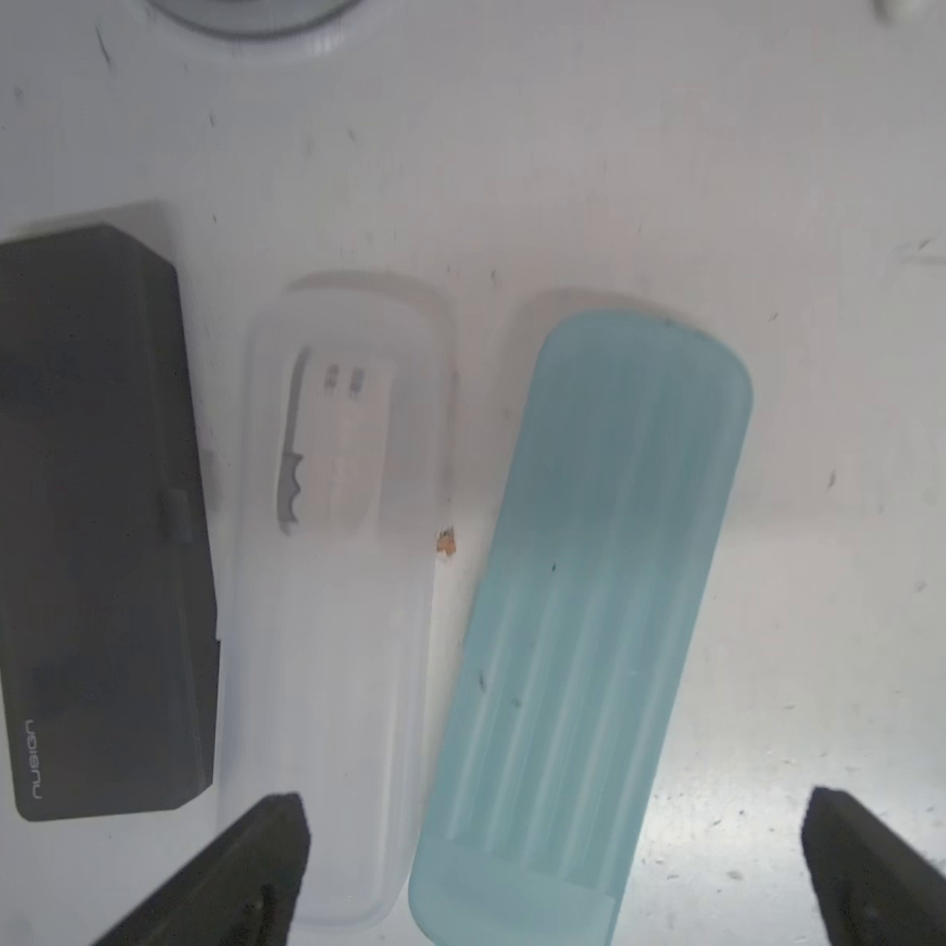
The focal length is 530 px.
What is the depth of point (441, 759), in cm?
20.8
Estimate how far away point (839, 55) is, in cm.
19.5
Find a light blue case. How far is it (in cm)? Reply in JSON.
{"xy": [638, 408], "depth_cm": 20.1}
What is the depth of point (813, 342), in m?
0.196
